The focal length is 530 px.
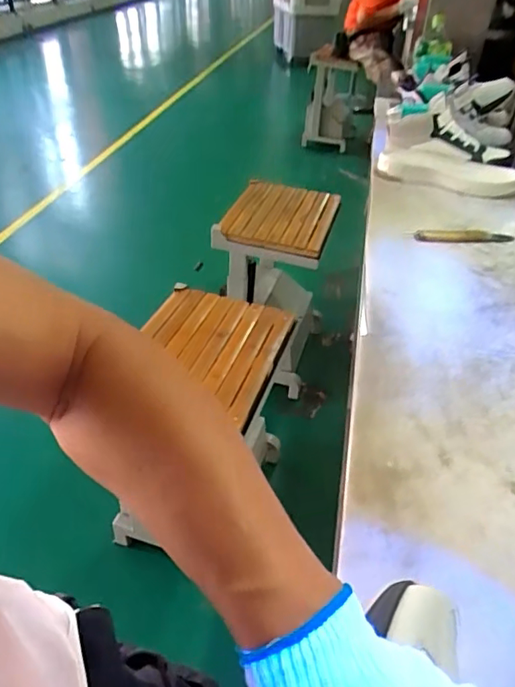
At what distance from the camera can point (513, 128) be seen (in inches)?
51.42

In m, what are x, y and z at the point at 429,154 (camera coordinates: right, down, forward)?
(0.357, -0.391, 1.116)

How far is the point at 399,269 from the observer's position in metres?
0.821

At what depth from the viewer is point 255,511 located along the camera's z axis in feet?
0.884

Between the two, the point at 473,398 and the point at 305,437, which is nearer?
the point at 473,398

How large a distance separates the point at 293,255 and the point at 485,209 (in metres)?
0.499

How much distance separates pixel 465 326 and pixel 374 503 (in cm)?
32.2

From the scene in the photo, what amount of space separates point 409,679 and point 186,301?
1.009 m

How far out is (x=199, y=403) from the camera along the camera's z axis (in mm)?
326

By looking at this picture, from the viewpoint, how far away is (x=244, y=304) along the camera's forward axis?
1.173 metres

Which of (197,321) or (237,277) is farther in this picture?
(237,277)

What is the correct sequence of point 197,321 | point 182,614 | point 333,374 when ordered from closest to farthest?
1. point 197,321
2. point 182,614
3. point 333,374

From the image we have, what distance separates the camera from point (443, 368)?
0.633 m

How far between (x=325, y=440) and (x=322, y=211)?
673mm

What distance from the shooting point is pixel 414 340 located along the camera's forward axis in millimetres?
673

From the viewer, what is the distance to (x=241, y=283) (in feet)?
4.969

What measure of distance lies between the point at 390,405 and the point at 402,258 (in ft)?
1.164

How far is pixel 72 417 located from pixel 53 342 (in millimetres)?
64

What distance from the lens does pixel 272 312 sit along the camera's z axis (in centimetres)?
119.7

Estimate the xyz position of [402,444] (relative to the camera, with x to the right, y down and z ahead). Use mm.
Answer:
(147, 102, 536)

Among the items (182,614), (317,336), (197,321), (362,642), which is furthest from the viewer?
(317,336)

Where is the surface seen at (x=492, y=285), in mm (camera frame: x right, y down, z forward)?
(348, -85, 793)
